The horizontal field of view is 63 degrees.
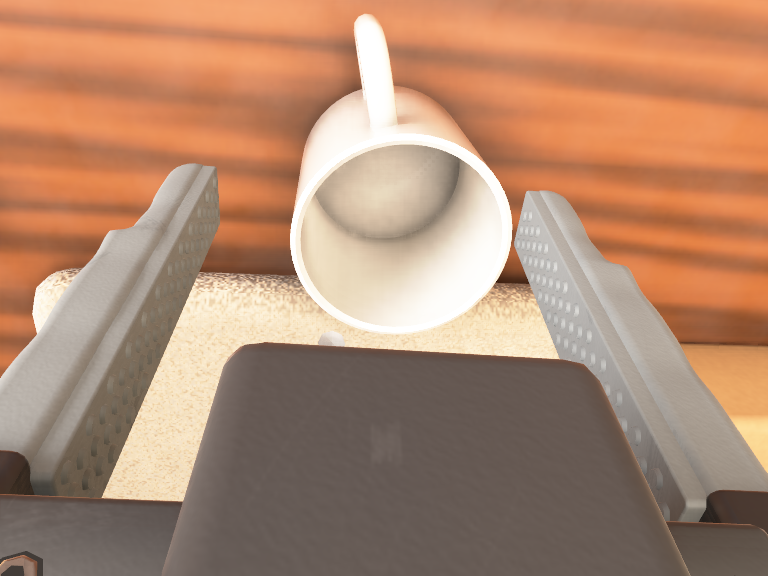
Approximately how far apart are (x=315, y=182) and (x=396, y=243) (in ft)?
0.359

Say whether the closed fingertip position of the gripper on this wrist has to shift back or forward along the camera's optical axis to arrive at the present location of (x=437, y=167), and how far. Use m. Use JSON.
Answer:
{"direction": "forward", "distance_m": 0.158}

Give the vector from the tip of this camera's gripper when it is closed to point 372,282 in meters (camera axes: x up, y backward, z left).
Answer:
(-0.019, -0.134, 0.002)

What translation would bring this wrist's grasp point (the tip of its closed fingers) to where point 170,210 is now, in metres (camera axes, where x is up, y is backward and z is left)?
(-0.005, 0.031, 0.043)

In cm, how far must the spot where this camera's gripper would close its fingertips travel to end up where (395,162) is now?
16.1

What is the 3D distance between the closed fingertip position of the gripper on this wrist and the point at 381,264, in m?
0.152

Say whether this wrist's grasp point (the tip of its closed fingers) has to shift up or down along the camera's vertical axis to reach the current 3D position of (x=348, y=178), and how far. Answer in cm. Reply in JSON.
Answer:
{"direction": "up", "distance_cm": 3.5}

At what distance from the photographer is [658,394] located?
0.098 m

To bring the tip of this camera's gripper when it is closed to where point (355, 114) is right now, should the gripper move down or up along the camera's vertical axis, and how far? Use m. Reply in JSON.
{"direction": "up", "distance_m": 0.052}

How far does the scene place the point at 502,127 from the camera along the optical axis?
323 mm

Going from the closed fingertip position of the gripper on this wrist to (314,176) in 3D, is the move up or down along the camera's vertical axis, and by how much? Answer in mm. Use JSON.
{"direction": "up", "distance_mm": 20}

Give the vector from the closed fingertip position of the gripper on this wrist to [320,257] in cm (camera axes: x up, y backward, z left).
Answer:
(-0.8, -11.9, 2.6)

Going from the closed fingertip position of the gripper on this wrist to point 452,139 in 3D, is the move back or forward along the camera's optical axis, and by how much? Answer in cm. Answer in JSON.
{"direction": "forward", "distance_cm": 7.0}

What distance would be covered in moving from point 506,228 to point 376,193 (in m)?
0.099

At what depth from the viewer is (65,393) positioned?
0.087 metres

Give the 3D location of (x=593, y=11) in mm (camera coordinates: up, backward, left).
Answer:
(132, -298, -100)

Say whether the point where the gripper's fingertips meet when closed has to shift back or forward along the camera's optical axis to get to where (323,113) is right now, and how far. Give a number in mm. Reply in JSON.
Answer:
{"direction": "forward", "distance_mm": 139}

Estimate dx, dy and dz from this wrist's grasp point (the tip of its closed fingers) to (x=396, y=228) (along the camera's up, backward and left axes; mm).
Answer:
(11, -174, -10)

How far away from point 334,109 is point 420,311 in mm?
104

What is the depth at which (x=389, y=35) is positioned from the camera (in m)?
0.296
